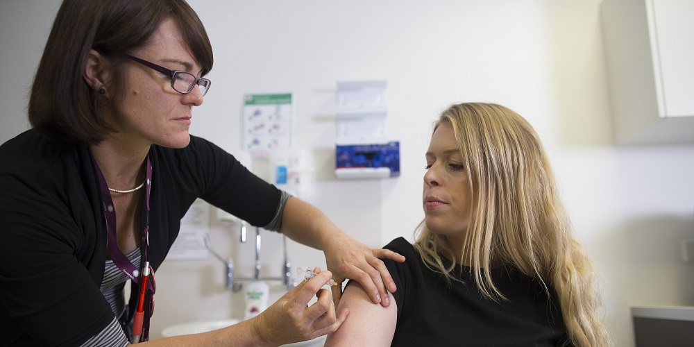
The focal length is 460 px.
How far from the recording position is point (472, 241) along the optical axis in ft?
3.49

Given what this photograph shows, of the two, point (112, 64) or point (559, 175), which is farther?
point (559, 175)

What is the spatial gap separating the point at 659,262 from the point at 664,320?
0.32 m

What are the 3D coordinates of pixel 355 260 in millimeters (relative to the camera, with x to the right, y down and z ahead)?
(20, 199, 1042)

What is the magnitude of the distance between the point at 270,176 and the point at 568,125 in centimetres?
139

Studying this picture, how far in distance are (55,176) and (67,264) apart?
17 cm

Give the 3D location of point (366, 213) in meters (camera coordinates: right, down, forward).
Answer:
(0.09, 0.18, 2.10)

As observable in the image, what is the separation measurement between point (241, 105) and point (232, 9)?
527mm

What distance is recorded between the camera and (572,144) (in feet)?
6.79

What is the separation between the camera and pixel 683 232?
196 centimetres

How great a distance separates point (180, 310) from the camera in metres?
2.11

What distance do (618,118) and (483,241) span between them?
1.35 m

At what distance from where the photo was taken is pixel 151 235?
112cm

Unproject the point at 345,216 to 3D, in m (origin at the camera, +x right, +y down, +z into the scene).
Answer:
(-0.01, 0.20, 2.11)

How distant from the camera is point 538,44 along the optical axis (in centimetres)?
217

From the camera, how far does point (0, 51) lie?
2488 millimetres

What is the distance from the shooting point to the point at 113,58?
0.91m

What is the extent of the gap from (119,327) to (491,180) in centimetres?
86

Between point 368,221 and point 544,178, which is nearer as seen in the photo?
point 544,178

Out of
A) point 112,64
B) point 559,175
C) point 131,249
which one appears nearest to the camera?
point 112,64

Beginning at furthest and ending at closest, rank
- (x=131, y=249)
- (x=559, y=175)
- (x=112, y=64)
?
1. (x=559, y=175)
2. (x=131, y=249)
3. (x=112, y=64)

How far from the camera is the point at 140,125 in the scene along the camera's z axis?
36.9 inches
